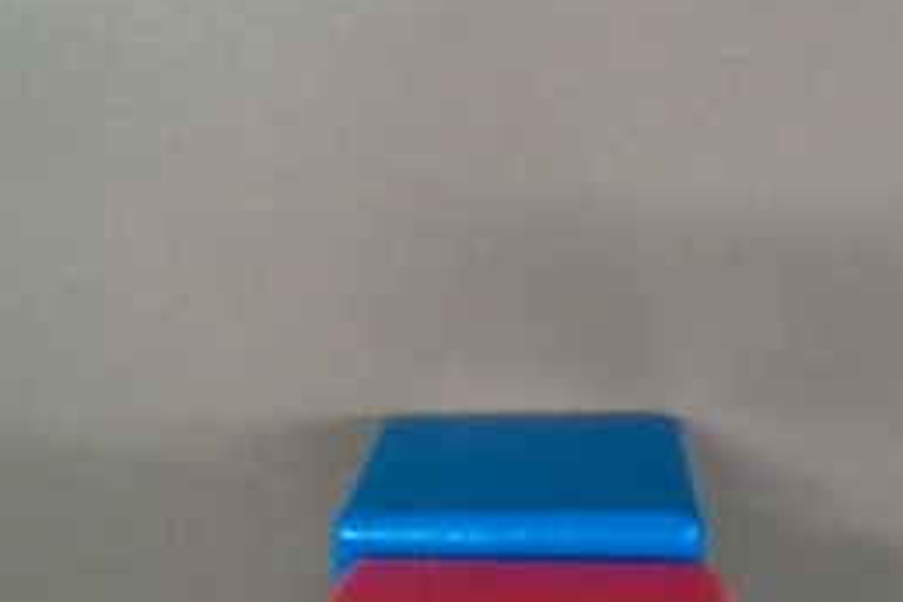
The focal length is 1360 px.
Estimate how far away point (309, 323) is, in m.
0.216
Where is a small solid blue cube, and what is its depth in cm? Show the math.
Location: (456, 484)
Edge pixels: (352, 497), (691, 484)
Size in the image = sqrt((691 - 352)**2 + (497 - 484)**2) = 339 px
Real size ~ 4.6 cm
Depth = focal length * real size / size in the image = 1360 * 4.6 / 339 = 18.5 cm
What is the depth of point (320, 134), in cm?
21.2
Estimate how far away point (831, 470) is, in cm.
22.3
